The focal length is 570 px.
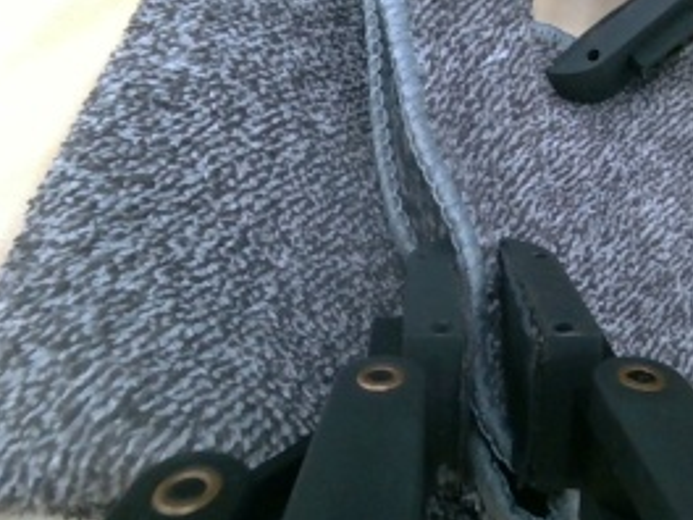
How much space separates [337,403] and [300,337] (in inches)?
1.29

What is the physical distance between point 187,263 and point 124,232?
0.011 metres

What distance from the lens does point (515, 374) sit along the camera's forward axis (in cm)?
8.2

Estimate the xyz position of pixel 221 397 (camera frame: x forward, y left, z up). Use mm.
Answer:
(92, 19, -21)

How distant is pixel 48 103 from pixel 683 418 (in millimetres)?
143

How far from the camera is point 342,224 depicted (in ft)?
0.365

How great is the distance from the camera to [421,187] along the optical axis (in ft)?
0.338

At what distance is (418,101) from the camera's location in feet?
0.343

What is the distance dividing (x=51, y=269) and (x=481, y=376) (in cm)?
7.0

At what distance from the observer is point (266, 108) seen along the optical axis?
0.387 ft

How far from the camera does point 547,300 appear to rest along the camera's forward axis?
79mm

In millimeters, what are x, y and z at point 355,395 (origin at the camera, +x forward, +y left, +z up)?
(67, -1, -16)

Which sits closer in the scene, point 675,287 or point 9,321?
point 9,321

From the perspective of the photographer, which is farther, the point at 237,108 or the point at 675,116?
the point at 675,116

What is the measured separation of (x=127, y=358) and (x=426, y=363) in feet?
0.154

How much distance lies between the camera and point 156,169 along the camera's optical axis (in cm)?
10.4

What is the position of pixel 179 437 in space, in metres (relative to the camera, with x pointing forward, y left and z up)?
(0.088, 0.024, -0.026)

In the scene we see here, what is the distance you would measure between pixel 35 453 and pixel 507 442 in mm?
68

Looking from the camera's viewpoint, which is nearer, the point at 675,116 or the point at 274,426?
the point at 274,426

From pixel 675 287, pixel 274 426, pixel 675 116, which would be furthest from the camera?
pixel 675 116

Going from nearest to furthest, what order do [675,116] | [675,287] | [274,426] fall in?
1. [274,426]
2. [675,287]
3. [675,116]

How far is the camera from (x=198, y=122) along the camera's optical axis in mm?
111

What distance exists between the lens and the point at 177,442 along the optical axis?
88 millimetres
